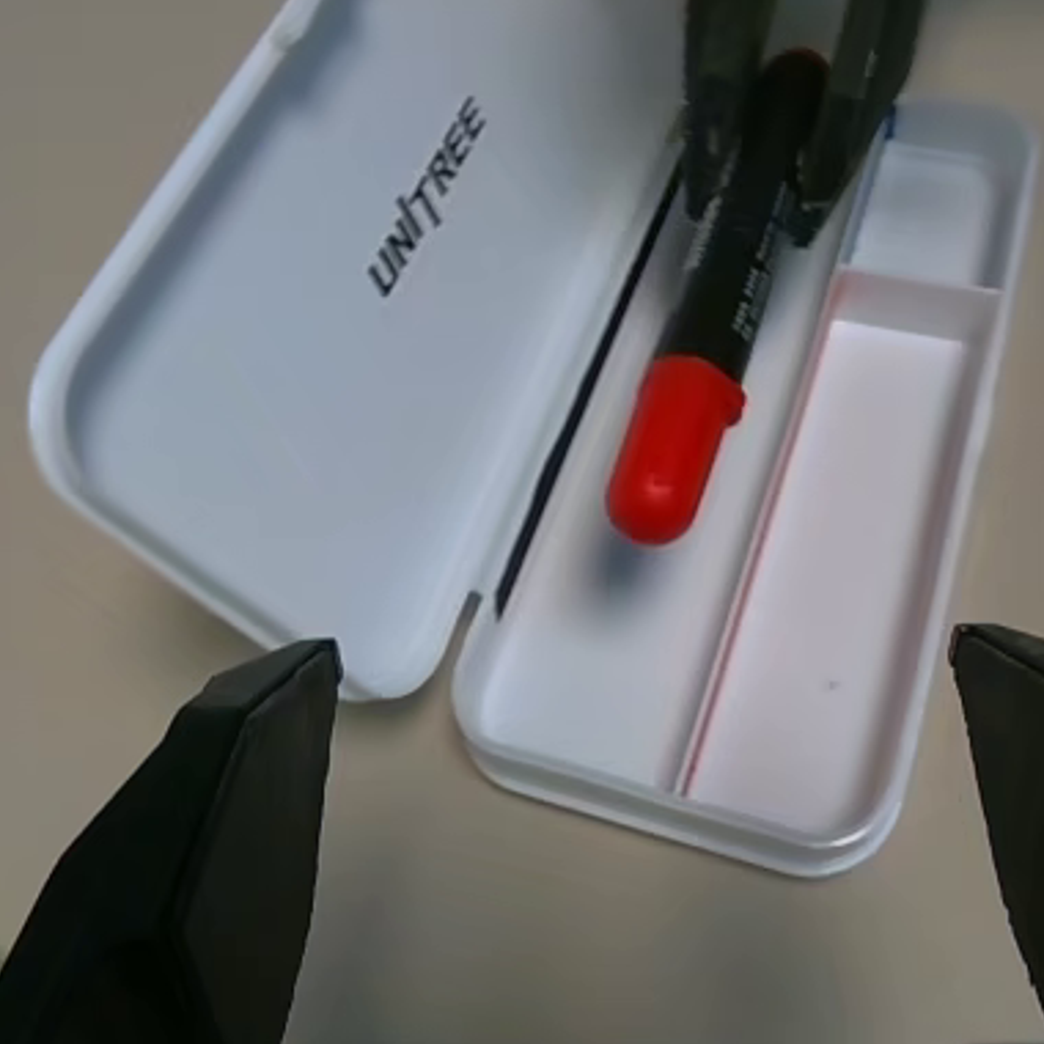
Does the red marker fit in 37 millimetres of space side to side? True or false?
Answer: True
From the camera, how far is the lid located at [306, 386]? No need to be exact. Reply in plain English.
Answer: The camera sees the lid located at [306, 386] at a depth of 189 millimetres.
